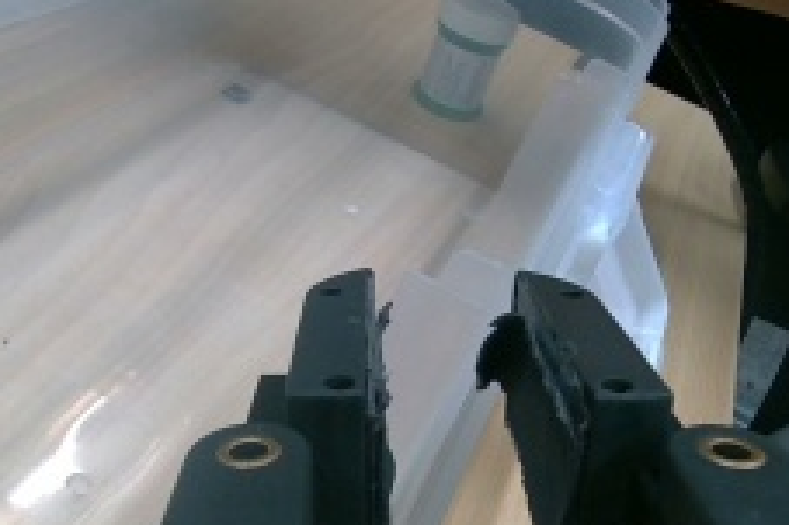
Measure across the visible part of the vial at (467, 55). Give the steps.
Actual span ≈ 3.1 cm
Edges: (435, 42), (493, 66)
Apparent span = sqrt((493 - 435)^2 + (66 - 42)^2) = 63 px
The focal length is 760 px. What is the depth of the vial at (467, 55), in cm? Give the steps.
Distance = focal length * actual span / apparent span = 760 * 3.1 / 63 = 37.4 cm
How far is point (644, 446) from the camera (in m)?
0.082
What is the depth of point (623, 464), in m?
0.083
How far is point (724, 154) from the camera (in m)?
0.470
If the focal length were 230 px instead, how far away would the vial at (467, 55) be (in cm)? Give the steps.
Distance = focal length * actual span / apparent span = 230 * 3.1 / 63 = 11.3 cm
